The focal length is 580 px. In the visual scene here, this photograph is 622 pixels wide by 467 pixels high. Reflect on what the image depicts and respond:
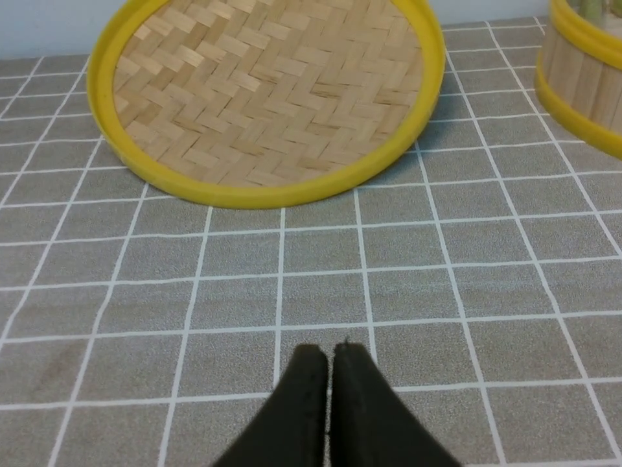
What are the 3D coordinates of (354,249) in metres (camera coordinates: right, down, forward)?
(0.025, 0.009, 0.339)

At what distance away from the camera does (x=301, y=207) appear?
0.369 m

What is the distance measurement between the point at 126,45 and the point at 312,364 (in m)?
0.404

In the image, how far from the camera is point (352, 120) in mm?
416

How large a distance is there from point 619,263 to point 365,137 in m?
0.174

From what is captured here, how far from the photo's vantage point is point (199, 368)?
0.919ft

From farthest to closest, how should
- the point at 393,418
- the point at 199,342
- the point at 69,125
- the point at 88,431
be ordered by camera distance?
the point at 69,125, the point at 199,342, the point at 88,431, the point at 393,418

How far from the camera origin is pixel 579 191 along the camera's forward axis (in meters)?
0.371

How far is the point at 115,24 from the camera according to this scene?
442mm

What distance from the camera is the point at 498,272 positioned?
0.320m

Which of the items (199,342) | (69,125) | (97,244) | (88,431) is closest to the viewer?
(88,431)

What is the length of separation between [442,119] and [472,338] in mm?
210

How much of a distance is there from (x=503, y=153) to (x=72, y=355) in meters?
0.299

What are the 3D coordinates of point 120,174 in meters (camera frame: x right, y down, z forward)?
(-0.131, -0.041, 0.406)

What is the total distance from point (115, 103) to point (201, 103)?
0.196 feet

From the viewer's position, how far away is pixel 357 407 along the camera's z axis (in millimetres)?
88

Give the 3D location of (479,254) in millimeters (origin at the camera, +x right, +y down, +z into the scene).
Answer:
(95, 12, 331)

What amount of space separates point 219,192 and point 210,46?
15.4cm

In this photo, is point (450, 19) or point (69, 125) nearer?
point (69, 125)

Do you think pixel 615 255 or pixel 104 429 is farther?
pixel 615 255

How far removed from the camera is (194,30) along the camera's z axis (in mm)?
465

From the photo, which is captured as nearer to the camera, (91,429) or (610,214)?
(91,429)

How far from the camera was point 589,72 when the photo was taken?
381 mm
